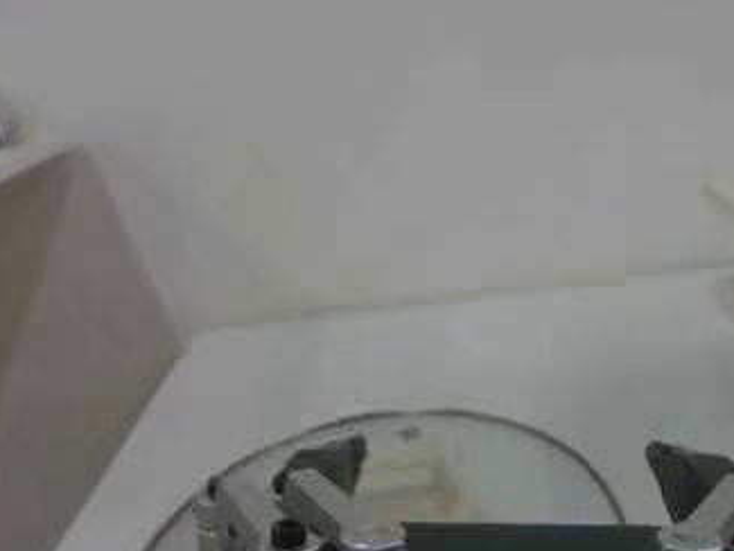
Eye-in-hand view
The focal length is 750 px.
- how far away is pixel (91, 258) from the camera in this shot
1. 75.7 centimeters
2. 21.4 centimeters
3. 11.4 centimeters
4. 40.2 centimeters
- 1.
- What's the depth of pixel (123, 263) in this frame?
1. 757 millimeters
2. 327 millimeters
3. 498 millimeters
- 1.
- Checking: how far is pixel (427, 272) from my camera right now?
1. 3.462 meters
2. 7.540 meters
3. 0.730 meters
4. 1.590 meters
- 3.
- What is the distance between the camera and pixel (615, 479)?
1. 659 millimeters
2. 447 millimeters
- 2.
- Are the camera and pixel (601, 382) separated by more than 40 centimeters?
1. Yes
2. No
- 1.
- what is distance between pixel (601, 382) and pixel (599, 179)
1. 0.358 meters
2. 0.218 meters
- 2.
